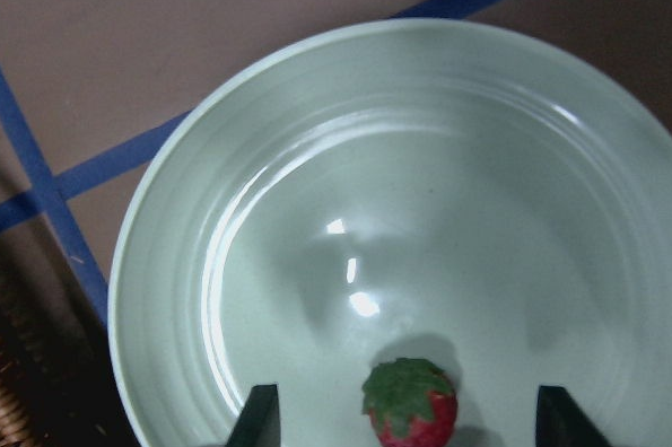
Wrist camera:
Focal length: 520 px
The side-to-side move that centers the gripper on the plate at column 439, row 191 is 17 mm right.
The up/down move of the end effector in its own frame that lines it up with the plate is 71 mm up.
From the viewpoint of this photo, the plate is 180 mm away.
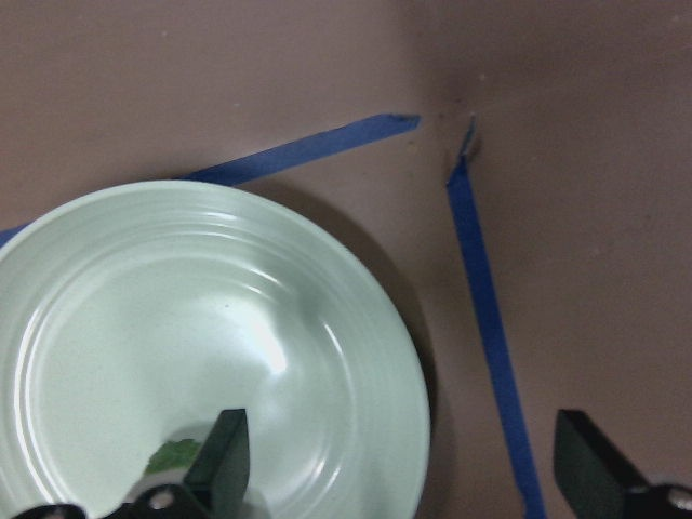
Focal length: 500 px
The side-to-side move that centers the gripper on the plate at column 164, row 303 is 91 mm left.
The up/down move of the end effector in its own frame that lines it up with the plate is 33 mm up.
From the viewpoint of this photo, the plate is 213 mm away.
